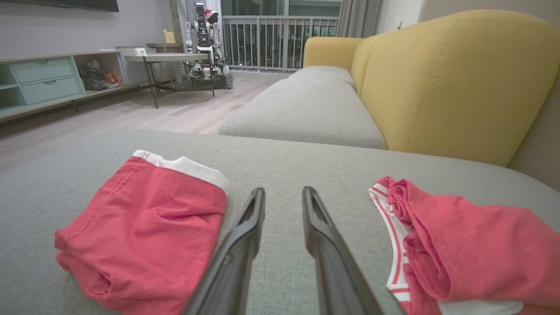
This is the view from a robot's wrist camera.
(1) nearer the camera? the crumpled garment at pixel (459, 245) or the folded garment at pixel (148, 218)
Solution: The crumpled garment is closest.
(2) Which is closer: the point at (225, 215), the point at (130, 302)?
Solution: The point at (130, 302) is the nearer one.
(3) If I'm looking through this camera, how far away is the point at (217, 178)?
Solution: Somewhere near 10.7 inches.
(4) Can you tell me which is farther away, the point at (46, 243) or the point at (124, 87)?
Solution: the point at (124, 87)
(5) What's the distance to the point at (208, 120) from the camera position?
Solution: Somewhere near 73.7 inches.
